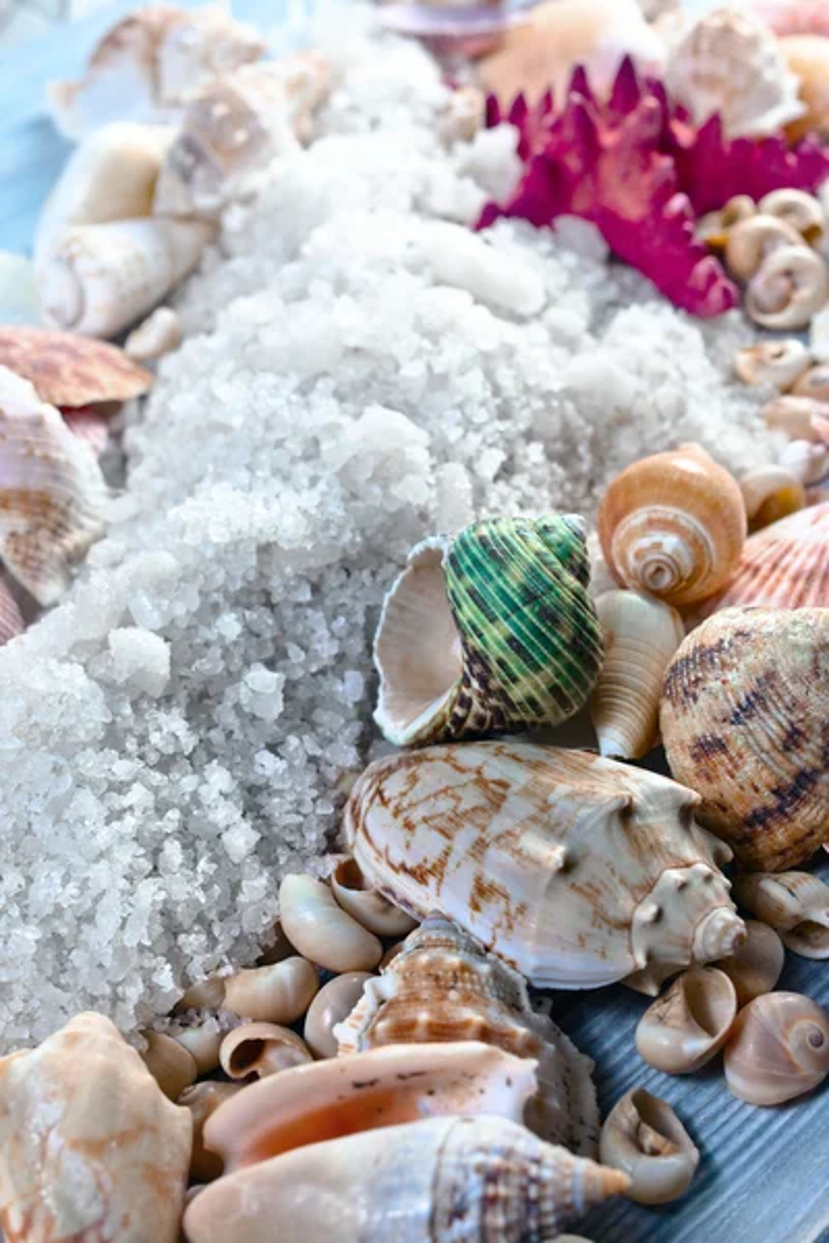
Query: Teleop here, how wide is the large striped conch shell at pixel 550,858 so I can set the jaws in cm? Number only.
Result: 3.8
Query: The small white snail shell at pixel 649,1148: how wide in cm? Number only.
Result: 1.8
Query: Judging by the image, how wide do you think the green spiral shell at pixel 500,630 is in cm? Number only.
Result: 5.0
